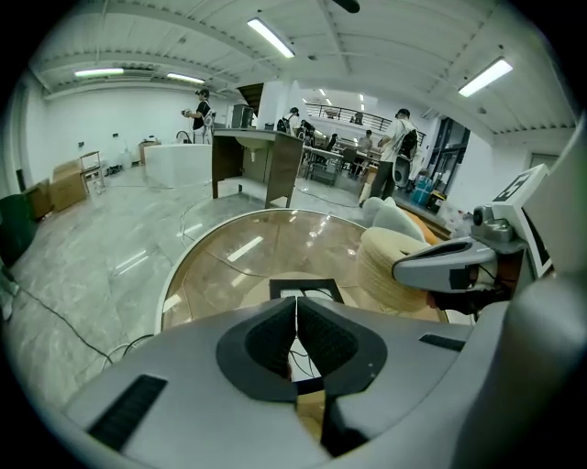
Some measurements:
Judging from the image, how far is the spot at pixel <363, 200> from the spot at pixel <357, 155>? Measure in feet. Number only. 7
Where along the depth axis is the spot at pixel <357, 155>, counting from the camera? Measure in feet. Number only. 12
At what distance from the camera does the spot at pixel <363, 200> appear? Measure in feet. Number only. 8
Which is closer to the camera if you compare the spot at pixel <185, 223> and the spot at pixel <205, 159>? spot at pixel <185, 223>
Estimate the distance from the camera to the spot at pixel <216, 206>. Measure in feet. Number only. 4
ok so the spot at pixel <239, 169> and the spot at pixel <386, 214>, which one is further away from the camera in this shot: spot at pixel <239, 169>
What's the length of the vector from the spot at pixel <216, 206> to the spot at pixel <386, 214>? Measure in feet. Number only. 6
